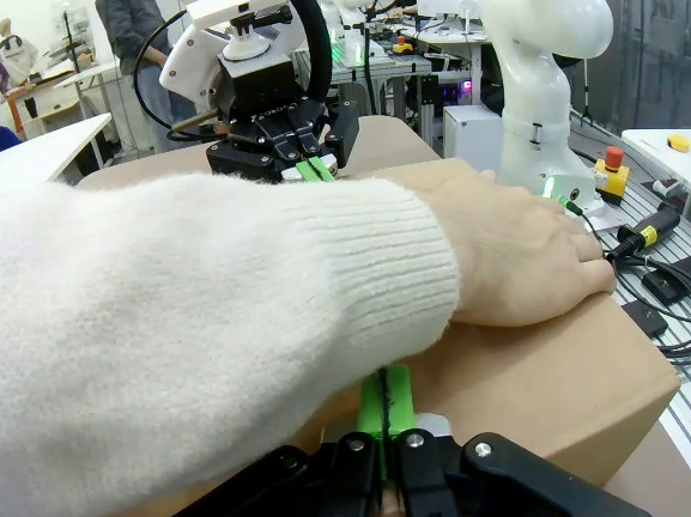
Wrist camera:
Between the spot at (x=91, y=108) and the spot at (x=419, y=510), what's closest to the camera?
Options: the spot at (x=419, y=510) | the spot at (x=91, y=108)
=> the spot at (x=419, y=510)
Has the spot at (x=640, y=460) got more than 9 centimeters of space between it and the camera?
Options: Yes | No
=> Yes
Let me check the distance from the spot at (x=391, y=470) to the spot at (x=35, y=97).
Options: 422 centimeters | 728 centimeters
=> 422 centimeters
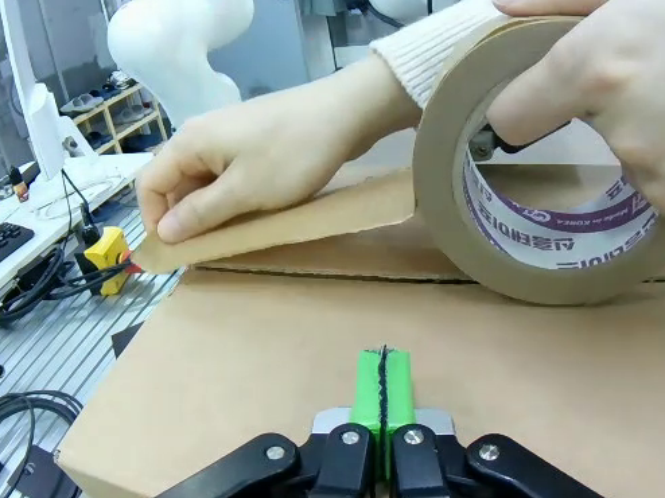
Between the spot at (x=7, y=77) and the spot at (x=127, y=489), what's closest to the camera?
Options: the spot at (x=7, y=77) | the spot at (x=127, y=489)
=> the spot at (x=127, y=489)
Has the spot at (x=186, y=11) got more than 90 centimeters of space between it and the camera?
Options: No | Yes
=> No
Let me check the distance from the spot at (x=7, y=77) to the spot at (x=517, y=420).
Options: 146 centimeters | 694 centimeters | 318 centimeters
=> 318 centimeters
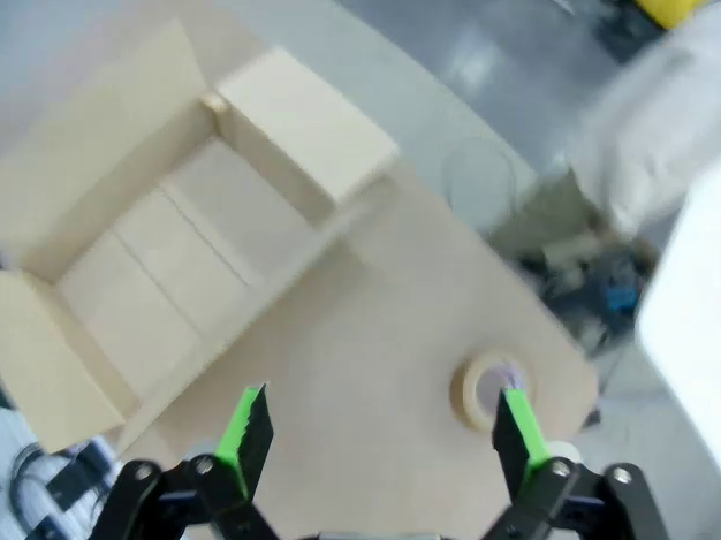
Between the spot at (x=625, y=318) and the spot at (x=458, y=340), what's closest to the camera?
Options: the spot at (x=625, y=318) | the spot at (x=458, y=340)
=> the spot at (x=458, y=340)
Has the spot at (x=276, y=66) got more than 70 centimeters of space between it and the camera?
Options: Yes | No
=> No
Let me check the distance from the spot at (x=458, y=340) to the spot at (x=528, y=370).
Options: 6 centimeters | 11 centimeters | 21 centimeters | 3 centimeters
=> 11 centimeters
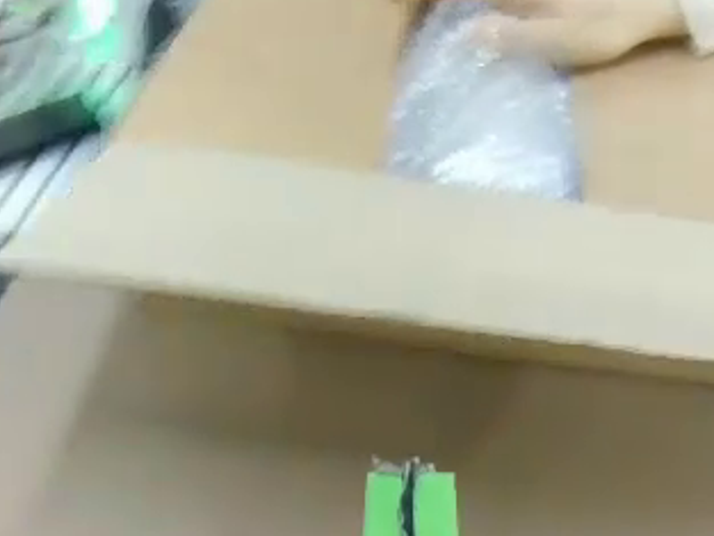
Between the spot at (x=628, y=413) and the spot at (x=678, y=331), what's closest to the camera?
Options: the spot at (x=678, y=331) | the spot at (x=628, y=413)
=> the spot at (x=678, y=331)
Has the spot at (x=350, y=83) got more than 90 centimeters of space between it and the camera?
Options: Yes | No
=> No
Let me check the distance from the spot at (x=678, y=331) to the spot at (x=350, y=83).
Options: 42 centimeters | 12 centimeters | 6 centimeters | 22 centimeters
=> 22 centimeters
